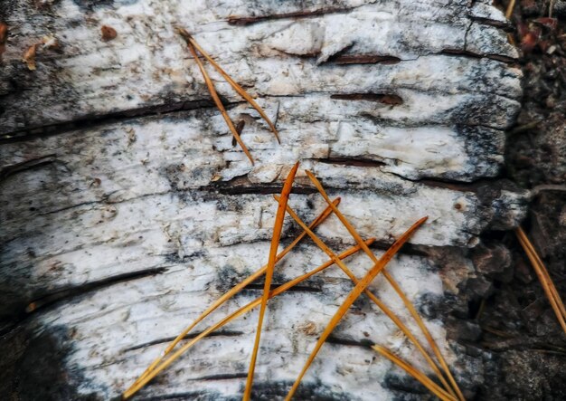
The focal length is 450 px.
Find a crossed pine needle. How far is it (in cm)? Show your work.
Location: (215, 93)
Endpoints: (179, 28), (278, 142)
Size in the image = sqrt((278 - 179)^2 + (142 - 28)^2) = 151 px
Actual size ≈ 2.8 cm
Depth = focal length * actual size / size in the image = 450 * 2.8 / 151 = 8.3 cm
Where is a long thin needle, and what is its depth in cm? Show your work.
Location: (235, 290)
Endpoints: (130, 387), (338, 201)
Size in the image = sqrt((338 - 130)^2 + (387 - 201)^2) = 279 px
Actual size ≈ 5.3 cm
Depth = focal length * actual size / size in the image = 450 * 5.3 / 279 = 8.5 cm
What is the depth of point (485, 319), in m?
0.09
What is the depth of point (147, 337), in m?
0.09
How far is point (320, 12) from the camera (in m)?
0.08
